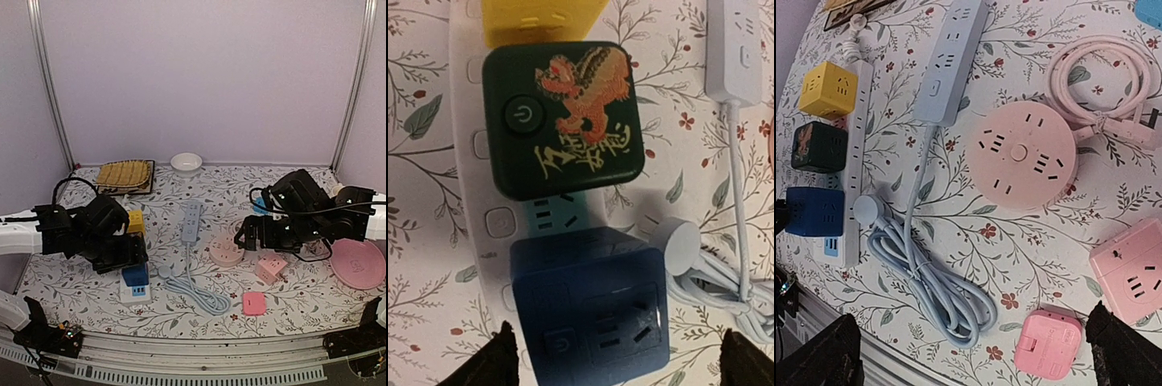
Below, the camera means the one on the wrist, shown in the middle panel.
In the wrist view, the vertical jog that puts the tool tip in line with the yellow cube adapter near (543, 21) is 4.5 inches up.
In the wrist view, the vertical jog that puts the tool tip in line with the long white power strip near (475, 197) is 1.1 inches up.
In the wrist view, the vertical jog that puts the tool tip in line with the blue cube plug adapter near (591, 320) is 0.1 inches up.
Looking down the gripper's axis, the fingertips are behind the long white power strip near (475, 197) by 2.5 inches.
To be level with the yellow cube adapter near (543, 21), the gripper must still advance 3.3 inches.
